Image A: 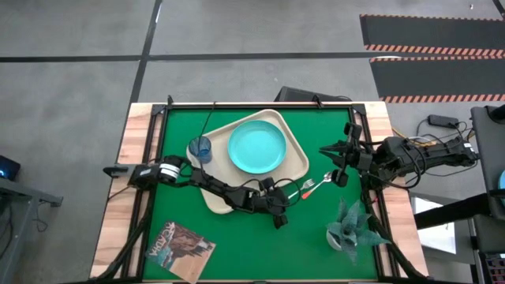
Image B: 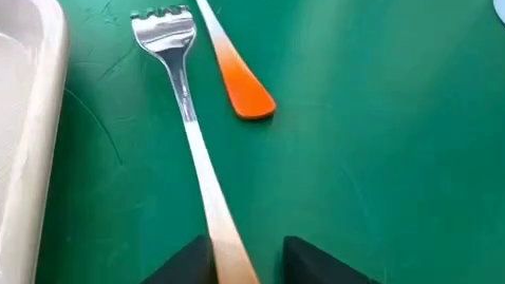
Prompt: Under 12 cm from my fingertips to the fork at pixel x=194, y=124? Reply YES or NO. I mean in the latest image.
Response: YES

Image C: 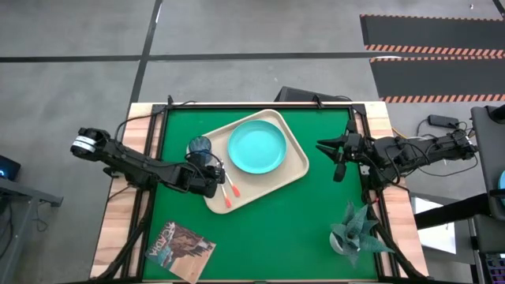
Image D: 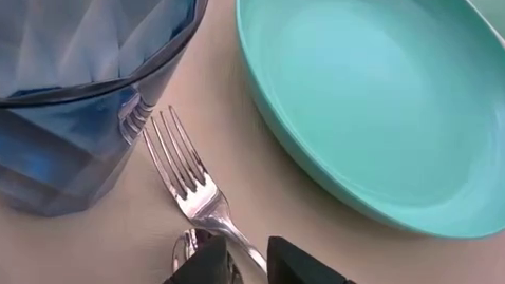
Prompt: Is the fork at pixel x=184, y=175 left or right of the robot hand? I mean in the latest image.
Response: left

